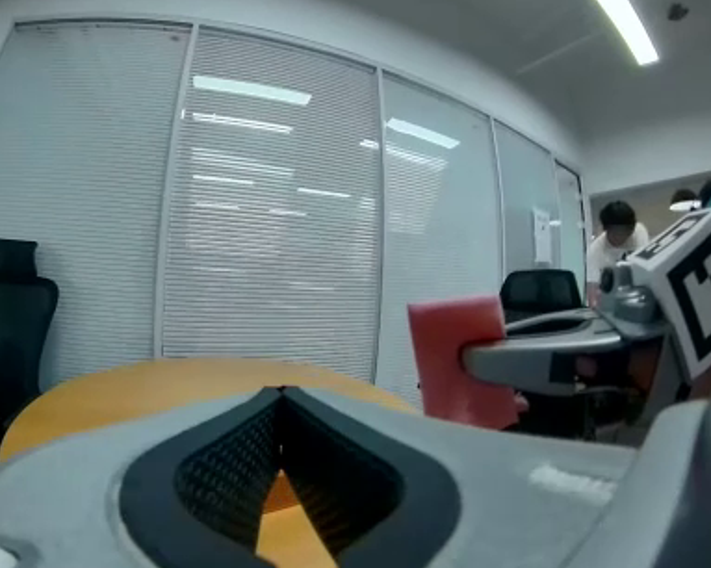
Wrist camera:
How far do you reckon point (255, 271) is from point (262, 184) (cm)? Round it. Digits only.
43
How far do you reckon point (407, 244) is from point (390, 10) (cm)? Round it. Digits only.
187
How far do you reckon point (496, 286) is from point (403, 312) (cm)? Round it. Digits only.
92
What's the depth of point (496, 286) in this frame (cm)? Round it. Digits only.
212
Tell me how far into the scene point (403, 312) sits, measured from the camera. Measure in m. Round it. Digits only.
1.67
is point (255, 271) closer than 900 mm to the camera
no
